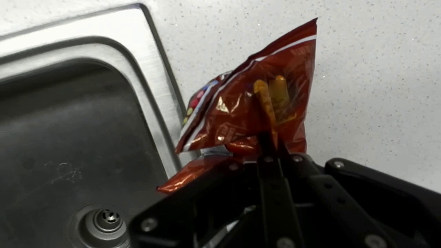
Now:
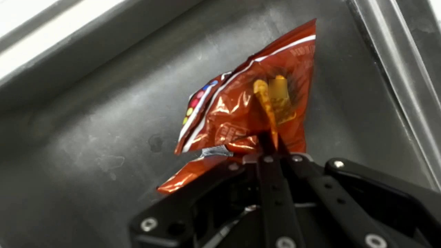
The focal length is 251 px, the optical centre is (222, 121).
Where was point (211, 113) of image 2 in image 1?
moved
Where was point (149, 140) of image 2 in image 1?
[23, 158]
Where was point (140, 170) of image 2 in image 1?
[10, 180]
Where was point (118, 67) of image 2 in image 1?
[6, 100]
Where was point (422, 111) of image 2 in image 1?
hidden
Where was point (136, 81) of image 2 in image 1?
[20, 113]
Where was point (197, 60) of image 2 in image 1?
[74, 109]
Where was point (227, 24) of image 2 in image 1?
[102, 89]
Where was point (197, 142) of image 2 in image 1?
moved
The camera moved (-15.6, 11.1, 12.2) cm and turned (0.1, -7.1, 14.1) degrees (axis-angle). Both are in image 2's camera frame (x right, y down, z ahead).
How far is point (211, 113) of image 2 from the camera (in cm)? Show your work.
Match in image 1: it moved, so can't triangulate
Depth by eye ≈ 14.4 cm
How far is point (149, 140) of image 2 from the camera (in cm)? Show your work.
Match in image 1: (23, 158)
Lens distortion: small
Without the rotation = (23, 158) rotated by (-0.1, 7.1, -14.1) degrees = (82, 195)
Parallax in x = 82 − 149 = -67 px
Pixels from centre = 82 − 222 = -140 px
Depth = (focal length × move right − pixels from centre × move ahead) ÷ parallax = (251 × (-15.6) − (-140) × 12.2) ÷ (-67) = (-3915.6 − (-1708)) ÷ (-67) = -2207.6 ÷ (-67) = 32.9 cm
